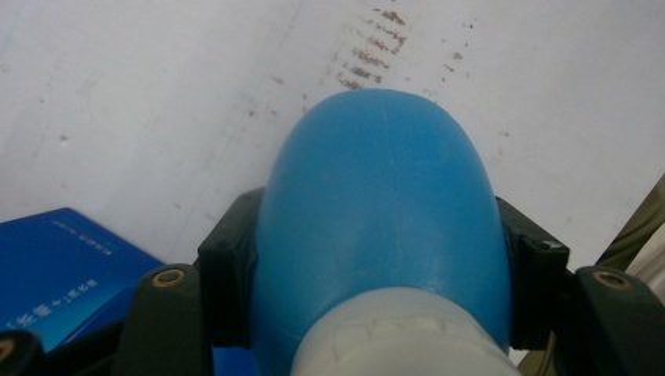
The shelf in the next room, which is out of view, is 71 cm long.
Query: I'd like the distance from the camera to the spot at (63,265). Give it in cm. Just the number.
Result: 21.4
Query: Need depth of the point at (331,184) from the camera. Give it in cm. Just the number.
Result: 7.8
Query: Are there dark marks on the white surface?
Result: Yes, there are
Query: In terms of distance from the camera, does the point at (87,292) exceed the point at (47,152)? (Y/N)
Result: N.
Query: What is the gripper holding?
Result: A blue bottle with a white cap
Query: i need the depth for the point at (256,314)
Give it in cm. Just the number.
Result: 7.7
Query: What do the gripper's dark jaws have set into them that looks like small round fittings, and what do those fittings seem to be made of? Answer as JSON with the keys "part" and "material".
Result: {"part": "round fittings", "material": "metal"}
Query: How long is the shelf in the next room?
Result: The shelf in the next room is 71 cm long.
